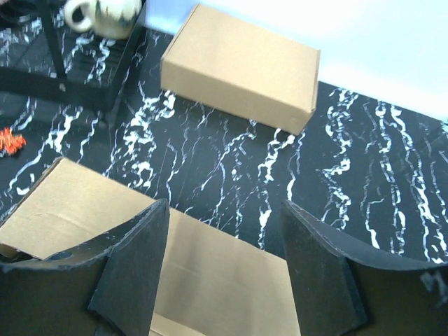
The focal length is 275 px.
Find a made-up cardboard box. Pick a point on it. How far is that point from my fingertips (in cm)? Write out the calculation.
Where the fingertips would meet: at (223, 206), depth ≈ 14.9 cm
Made-up cardboard box: at (241, 66), depth ≈ 45.9 cm
Ahead = object depth - fingertip depth = 45.9 - 14.9 = 31.0 cm
Right of the fingertips ≈ 2.7 cm
Down from the fingertips ≈ -19.4 cm
Straight-line distance = sqrt(ahead^2 + right^2 + down^2) = sqrt(31.0^2 + 2.7^2 + (-19.4)^2) = 36.7 cm
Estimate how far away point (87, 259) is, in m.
0.072
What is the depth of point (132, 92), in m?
0.463
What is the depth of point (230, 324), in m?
0.161
